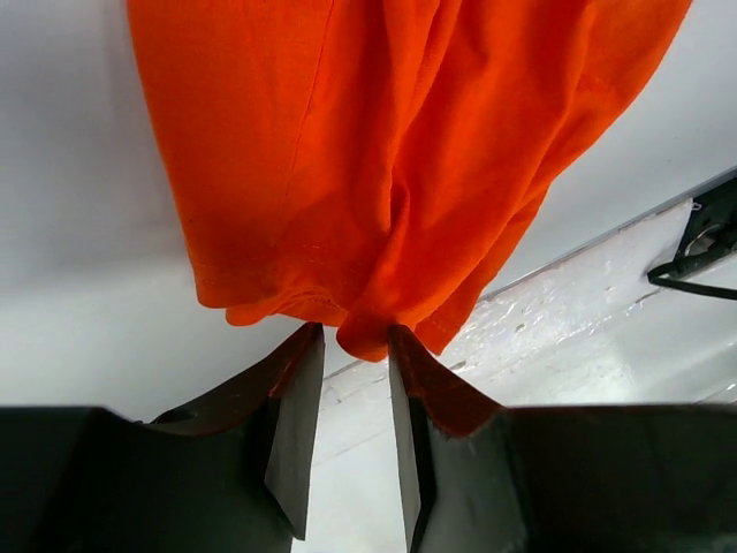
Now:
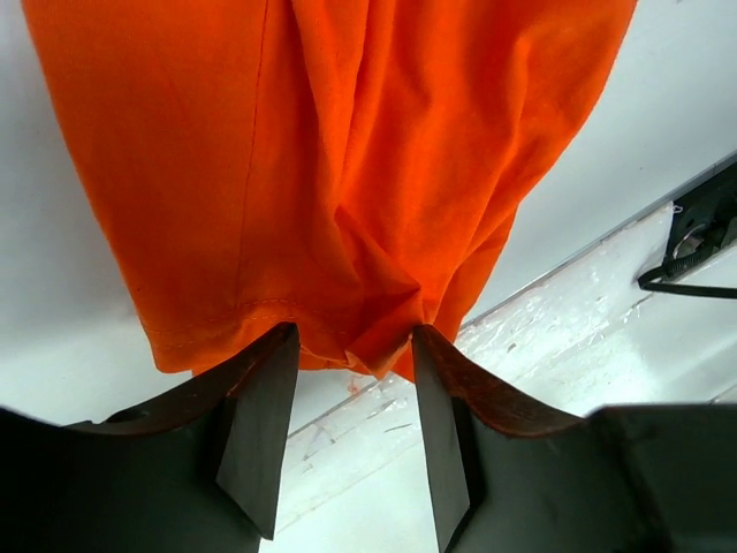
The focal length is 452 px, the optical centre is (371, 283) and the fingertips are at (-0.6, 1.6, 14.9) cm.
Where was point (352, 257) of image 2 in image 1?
[391, 213]
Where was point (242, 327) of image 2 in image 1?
[279, 270]
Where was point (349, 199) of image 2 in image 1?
[398, 153]
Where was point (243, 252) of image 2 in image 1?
[289, 195]
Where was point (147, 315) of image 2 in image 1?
[196, 247]
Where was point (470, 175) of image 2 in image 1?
[516, 144]
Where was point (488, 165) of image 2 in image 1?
[536, 135]
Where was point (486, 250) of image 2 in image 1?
[516, 223]
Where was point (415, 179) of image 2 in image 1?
[461, 141]
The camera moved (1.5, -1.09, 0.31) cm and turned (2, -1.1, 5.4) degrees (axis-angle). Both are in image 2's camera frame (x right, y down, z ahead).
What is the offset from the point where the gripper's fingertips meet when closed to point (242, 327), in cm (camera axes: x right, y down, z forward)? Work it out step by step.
Match in image 1: (279, 270)
Lens distortion: small
Without the rotation = (279, 270) rotated by (-2, 1.1, -5.4) degrees = (288, 294)
Shift in x = 288 - 242 = 46 px
Pixels from centre = 288 - 371 = -83 px
Depth = (focal length · move right - pixels from centre · move ahead) / shift = (452 · 1.5 - (-83) · 0.31) / 46 = (678 - (-25.73)) / 46 = 703.73 / 46 = 15.3 cm
Right of the camera = (x - centre x) · depth / focal length = (242 - 371) · 15.3 / 452 = -4.4 cm
Down from the camera = (y - centre y) · depth / focal length = (327 - 283) · 15.3 / 452 = 1.5 cm
Offset = (right, down, depth) - fingertips = (-4.4, 1.5, 15.3) - (-0.6, 1.6, 14.9) = (-3.8, -0.1, 0.4) cm
Between the fingers? maybe
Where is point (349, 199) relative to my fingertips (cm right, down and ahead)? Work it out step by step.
Match in image 1: (398, 153)
Lens distortion: small
Without the rotation = (398, 153) rotated by (-2, 1.1, -5.4) degrees = (395, 167)
Shift in x = 395 - 349 = 46 px
Pixels from centre = 395 - 371 = 24 px
Depth = (focal length · move right - pixels from centre · move ahead) / shift = (452 · 1.5 - 24 · 0.31) / 46 = (678 - 7.44) / 46 = 670.56 / 46 = 14.6 cm
Right of the camera = (x - centre x) · depth / focal length = (349 - 371) · 14.6 / 452 = -0.7 cm
Down from the camera = (y - centre y) · depth / focal length = (199 - 283) · 14.6 / 452 = -2.7 cm
Offset = (right, down, depth) - fingertips = (-0.7, -2.7, 14.6) - (-0.6, 1.6, 14.9) = (-0.1, -4.3, -0.3) cm
Between the fingers? no
